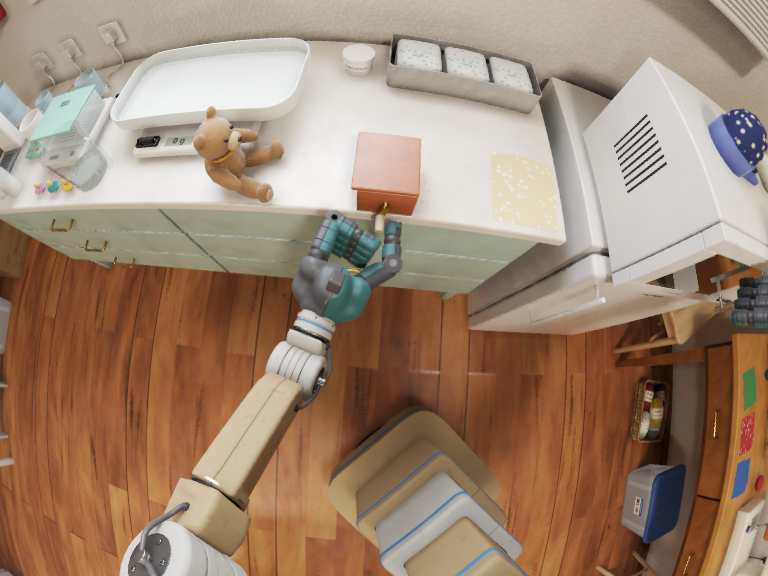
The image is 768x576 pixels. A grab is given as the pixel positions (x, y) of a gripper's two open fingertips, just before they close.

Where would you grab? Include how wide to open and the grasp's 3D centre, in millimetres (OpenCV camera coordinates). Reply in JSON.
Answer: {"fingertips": [[339, 62], [377, 63]], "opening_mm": 90, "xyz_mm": [-59, -526, 658]}

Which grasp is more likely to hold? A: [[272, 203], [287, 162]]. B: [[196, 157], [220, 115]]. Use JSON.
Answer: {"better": "B", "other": "slips"}

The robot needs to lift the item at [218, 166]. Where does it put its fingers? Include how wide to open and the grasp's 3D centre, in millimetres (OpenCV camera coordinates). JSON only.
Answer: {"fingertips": [[198, 158], [220, 115]], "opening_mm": 90, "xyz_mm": [-281, -246, 452]}

